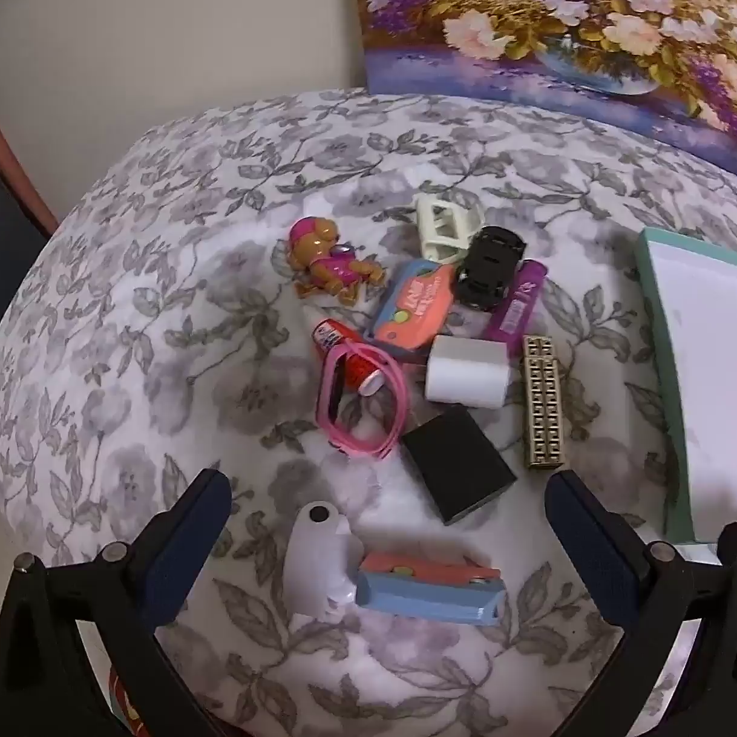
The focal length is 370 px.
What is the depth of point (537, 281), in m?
0.24
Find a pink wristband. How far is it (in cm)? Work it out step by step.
Pixel: (342, 437)
Opposite edges: (355, 455), (371, 345)
Apparent size = √((371 − 355)² + (455 − 345)²) = 111 px
Real size ≈ 6.1 cm
Distance from the camera = focal length × real size ÷ apparent size = 370 × 6.1 ÷ 111 = 20.3 cm
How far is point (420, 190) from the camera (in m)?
0.31
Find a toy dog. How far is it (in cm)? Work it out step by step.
Pixel: (334, 271)
Opposite edges: (298, 295), (345, 246)
Apparent size = √((345 − 298)² + (295 − 246)²) = 68 px
Real size ≈ 4.9 cm
Distance from the camera = focal length × real size ÷ apparent size = 370 × 4.9 ÷ 68 = 26.7 cm
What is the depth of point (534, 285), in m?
0.24
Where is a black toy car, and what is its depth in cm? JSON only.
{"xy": [483, 279], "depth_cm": 22.4}
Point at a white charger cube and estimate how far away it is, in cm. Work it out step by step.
Pixel: (469, 372)
Opposite edges: (427, 367), (510, 377)
Apparent size = √((510 − 427)² + (377 − 367)²) = 84 px
Real size ≈ 4.4 cm
Distance from the camera = focal length × real size ÷ apparent size = 370 × 4.4 ÷ 84 = 19.4 cm
